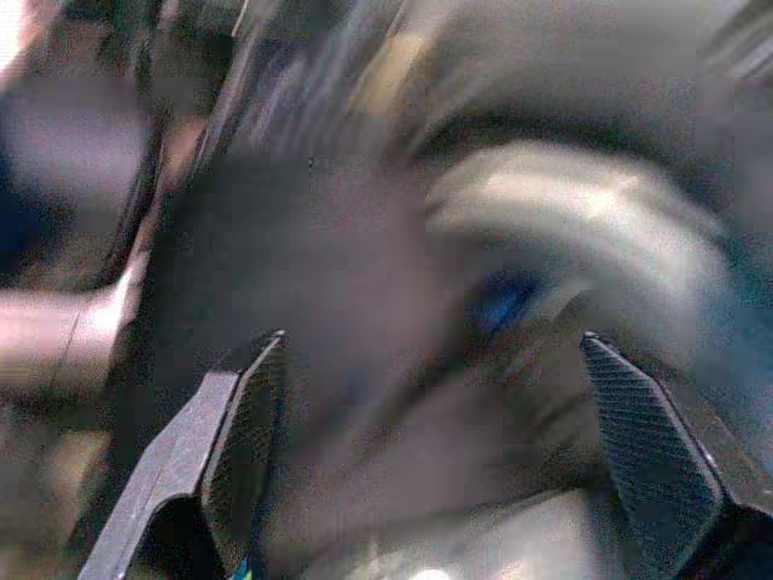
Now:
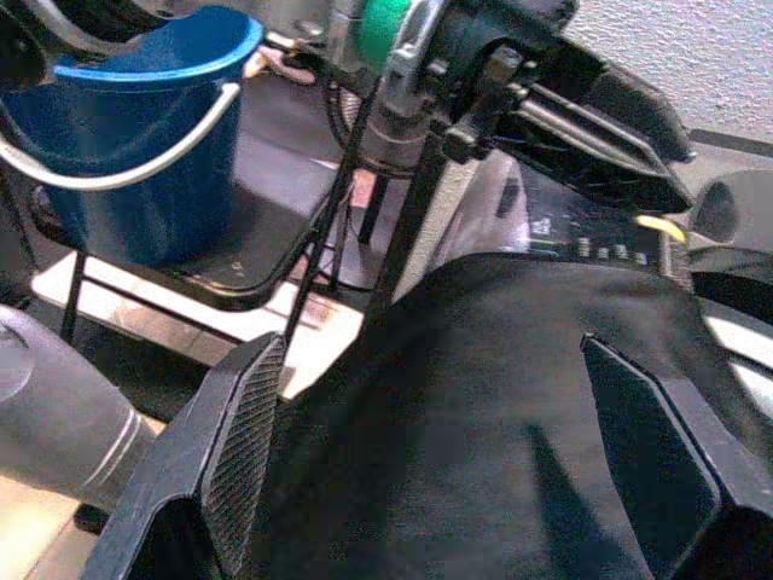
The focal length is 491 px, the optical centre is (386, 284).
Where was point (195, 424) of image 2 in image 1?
on the gripper
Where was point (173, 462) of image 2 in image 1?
on the gripper
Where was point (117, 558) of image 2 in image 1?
on the gripper
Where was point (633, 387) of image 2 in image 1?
on the gripper
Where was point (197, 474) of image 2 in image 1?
on the gripper
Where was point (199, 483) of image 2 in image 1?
on the gripper
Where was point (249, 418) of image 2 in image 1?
on the gripper
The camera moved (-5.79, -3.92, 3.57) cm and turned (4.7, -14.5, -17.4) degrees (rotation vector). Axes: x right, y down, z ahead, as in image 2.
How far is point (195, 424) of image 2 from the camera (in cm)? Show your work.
Match in image 1: it moves with the camera, so can't triangulate
Depth by eye ≈ 7.7 cm
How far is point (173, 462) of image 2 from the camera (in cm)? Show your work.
Match in image 1: it moves with the camera, so can't triangulate
Depth by eye ≈ 7.1 cm
